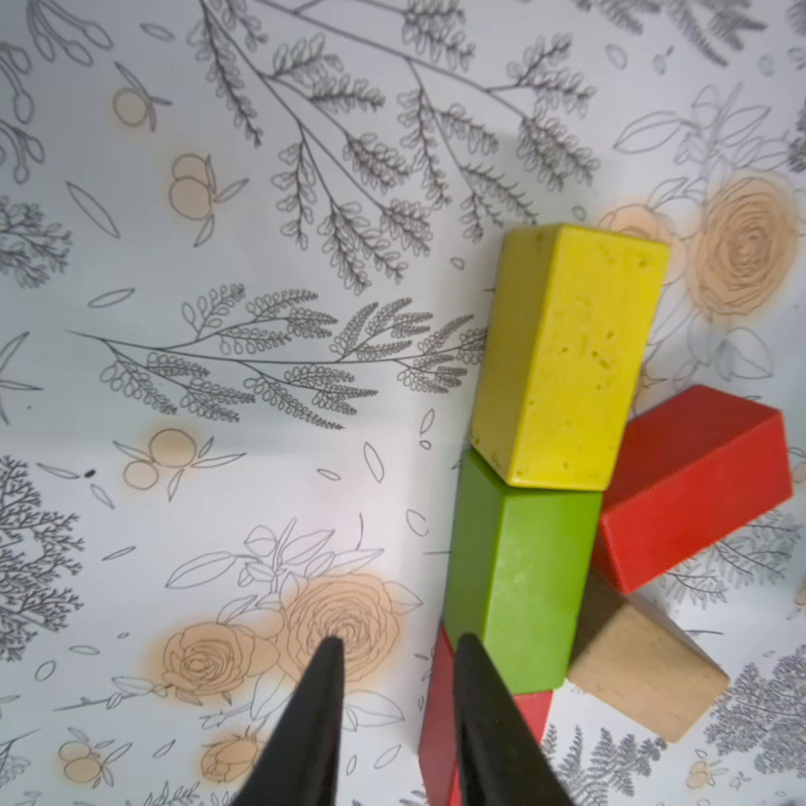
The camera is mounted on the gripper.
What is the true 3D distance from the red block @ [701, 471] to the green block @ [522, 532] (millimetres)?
54 mm or so.
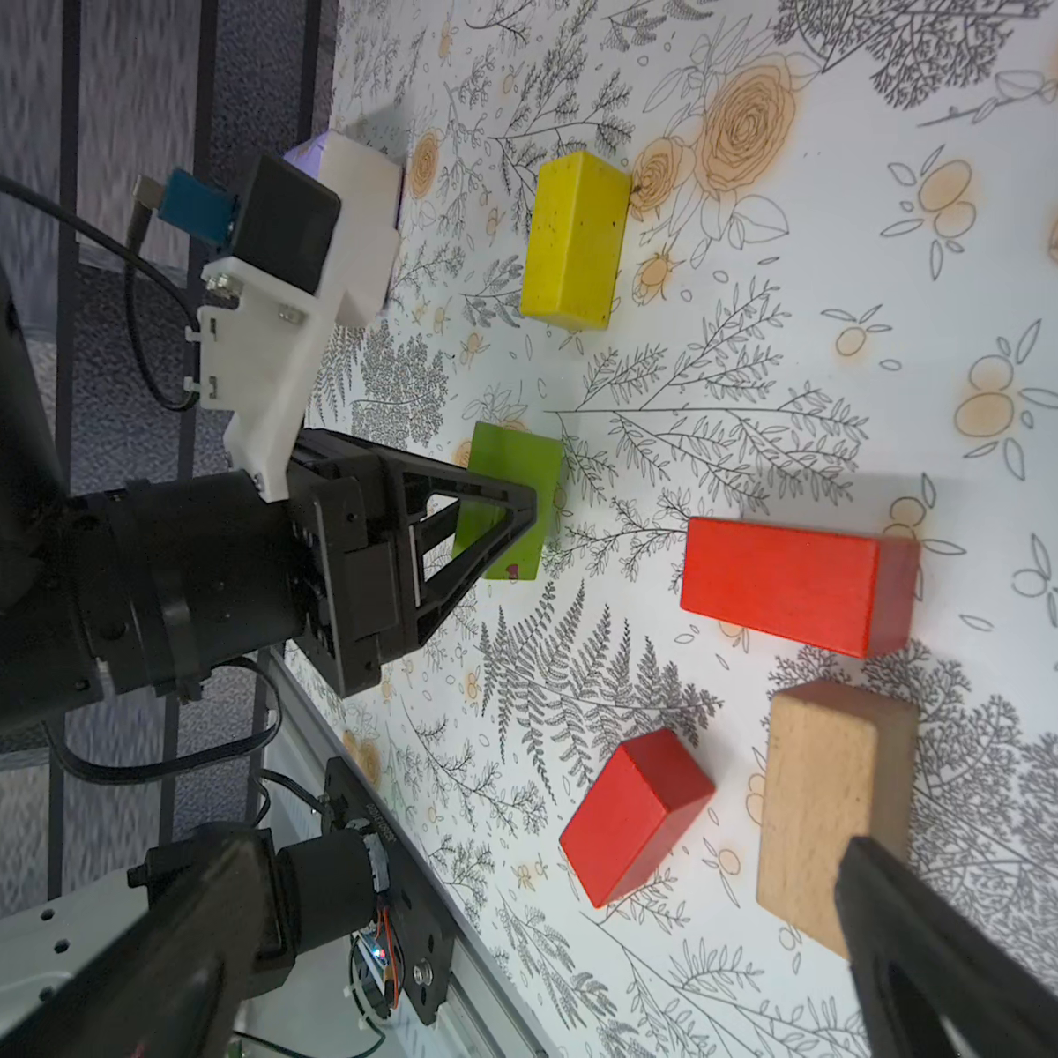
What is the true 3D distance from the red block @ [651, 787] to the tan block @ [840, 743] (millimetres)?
72 mm or so.
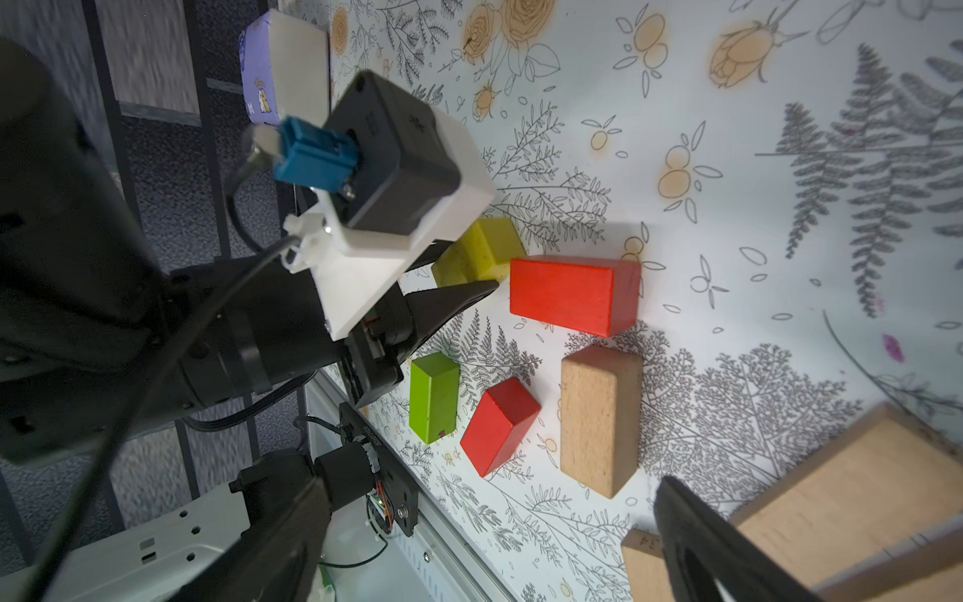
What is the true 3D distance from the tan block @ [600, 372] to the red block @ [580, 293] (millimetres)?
34 mm or so.
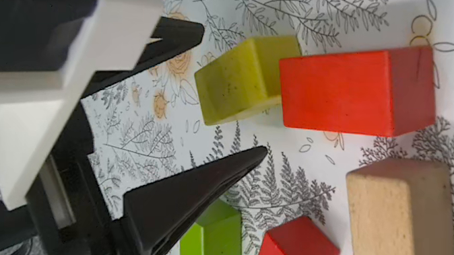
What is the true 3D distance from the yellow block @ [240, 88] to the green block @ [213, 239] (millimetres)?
103 mm or so.
